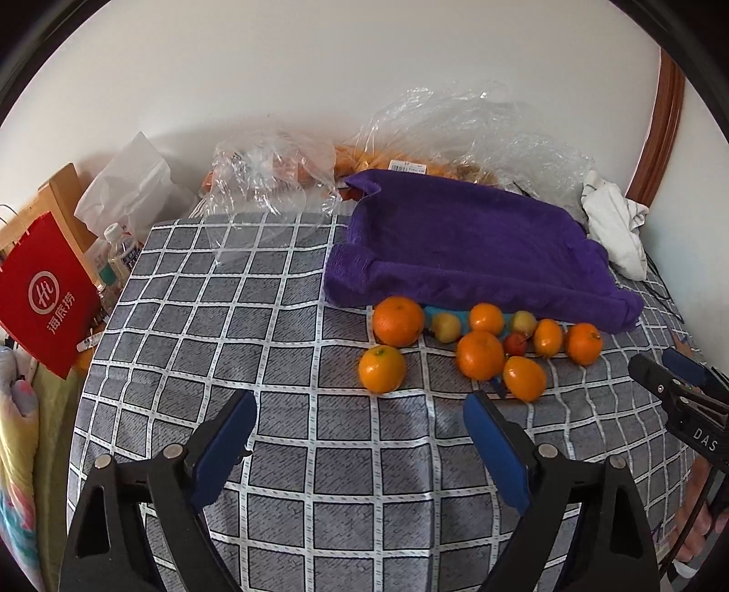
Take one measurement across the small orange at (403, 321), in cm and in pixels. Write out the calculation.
Physical span: about 4.1 cm
Opposite edges: (372, 321), (424, 321)
Span in pixels = 424 - 372 = 52 px
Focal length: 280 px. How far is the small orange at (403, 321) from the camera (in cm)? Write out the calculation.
Depth = focal length * physical span / span in pixels = 280 * 4.1 / 52 = 22.1 cm
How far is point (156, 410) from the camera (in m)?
0.167
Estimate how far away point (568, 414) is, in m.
0.181
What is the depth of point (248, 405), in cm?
9.6
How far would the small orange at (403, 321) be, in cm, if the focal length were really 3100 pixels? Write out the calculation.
Depth = focal length * physical span / span in pixels = 3100 * 4.1 / 52 = 244.4 cm
